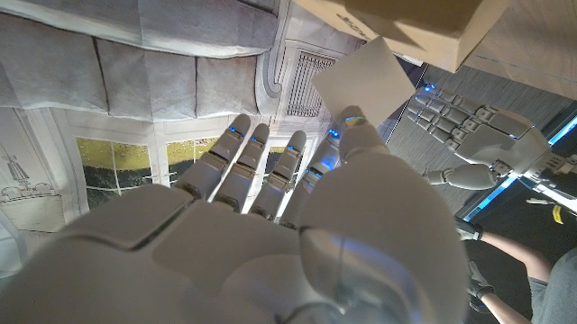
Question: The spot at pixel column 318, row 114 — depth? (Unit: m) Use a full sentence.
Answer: From the lens, the spot at pixel column 318, row 114 is about 0.776 meters away.

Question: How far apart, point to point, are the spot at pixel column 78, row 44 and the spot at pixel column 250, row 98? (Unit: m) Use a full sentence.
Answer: The spot at pixel column 78, row 44 and the spot at pixel column 250, row 98 sit about 0.373 meters from each other.

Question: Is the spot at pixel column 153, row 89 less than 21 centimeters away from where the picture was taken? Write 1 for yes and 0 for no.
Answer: 0

